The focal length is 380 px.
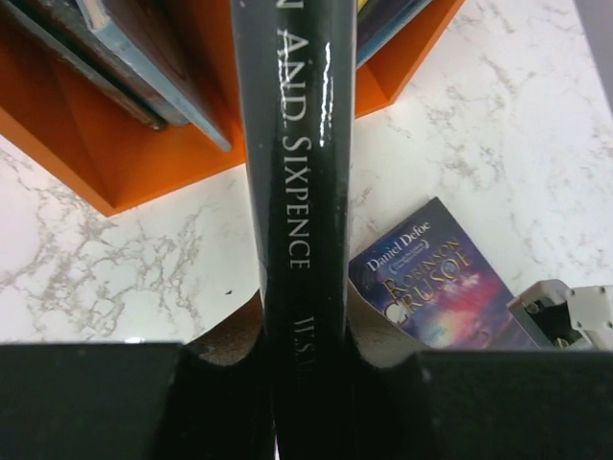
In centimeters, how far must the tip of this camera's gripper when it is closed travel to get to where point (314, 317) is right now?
6.8

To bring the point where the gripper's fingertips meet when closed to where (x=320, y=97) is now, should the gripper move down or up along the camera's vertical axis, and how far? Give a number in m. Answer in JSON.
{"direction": "up", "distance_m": 0.042}

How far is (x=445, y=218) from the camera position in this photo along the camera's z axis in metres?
0.413

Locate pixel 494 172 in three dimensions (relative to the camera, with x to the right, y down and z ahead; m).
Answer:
(0.227, -0.074, 0.463)

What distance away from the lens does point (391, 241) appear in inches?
15.51

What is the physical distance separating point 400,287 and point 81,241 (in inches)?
12.45

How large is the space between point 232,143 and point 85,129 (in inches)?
5.66

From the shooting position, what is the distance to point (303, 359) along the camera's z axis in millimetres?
85

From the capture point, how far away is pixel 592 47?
1.811 ft

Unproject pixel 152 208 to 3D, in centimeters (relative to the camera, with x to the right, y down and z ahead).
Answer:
(-16.0, -2.3, 37.6)

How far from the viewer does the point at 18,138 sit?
23.5cm

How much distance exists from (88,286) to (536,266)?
19.11 inches

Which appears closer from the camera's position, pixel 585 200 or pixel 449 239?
pixel 449 239

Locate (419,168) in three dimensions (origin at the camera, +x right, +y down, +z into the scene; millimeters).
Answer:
(127, -75, 444)

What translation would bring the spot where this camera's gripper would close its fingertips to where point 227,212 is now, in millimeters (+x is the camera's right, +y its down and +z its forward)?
(-86, -39, 240)

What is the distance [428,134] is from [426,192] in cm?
7.6

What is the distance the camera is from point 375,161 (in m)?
0.435

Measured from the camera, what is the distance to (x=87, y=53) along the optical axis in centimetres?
27.3

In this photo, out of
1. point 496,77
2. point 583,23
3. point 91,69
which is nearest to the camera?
point 91,69

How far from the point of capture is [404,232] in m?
0.400

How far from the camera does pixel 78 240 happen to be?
357mm

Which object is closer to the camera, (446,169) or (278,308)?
(278,308)

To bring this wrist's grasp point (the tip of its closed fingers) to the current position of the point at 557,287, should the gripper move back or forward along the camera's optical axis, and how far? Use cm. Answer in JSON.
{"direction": "forward", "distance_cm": 3.5}

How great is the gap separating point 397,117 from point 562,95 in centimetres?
25.7

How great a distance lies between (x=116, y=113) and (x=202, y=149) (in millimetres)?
96

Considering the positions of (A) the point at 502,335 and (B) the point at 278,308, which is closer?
(B) the point at 278,308

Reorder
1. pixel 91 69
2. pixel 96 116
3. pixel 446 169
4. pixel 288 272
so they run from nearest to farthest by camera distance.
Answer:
pixel 288 272 < pixel 91 69 < pixel 96 116 < pixel 446 169
